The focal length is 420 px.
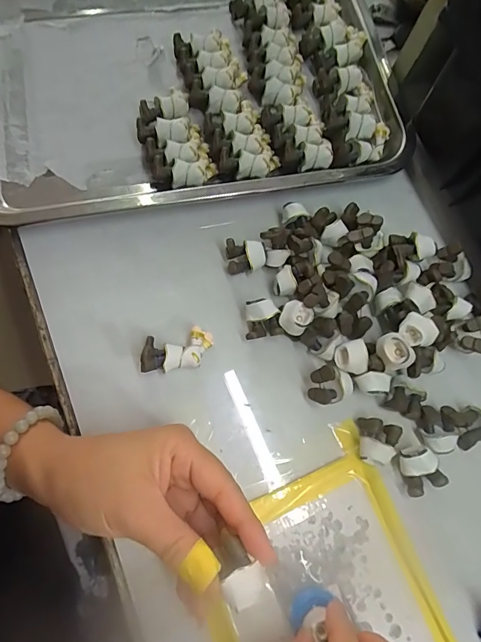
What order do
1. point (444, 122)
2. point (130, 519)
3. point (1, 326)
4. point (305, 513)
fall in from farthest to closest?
point (1, 326) > point (444, 122) > point (305, 513) > point (130, 519)

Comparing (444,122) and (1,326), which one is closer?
(444,122)

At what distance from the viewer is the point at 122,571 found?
0.839 feet

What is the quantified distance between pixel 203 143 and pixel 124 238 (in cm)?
10.0

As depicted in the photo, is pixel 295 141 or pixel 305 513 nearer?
pixel 305 513

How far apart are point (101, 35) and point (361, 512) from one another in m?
0.45

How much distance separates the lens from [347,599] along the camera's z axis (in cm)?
25.8

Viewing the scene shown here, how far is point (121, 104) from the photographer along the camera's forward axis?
35.4 cm

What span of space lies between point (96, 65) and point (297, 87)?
0.618 ft

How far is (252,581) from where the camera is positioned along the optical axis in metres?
0.20

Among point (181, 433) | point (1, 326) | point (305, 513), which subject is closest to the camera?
point (181, 433)

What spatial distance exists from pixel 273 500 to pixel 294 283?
143mm

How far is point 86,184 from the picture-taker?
0.32 meters

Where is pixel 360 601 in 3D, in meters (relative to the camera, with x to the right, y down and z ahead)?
(0.072, 0.168, 0.259)

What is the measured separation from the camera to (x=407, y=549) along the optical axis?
0.27 m

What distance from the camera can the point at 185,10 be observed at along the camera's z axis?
0.38 metres

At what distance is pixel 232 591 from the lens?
0.647 feet

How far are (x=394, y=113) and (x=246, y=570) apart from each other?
0.36 metres

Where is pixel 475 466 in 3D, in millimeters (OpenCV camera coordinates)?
(157, 97, 291)

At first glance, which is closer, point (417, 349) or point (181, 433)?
point (181, 433)

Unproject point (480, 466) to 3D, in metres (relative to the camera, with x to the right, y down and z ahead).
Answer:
(0.161, 0.098, 0.292)

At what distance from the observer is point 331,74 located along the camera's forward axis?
348 mm

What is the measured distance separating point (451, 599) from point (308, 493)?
0.11m
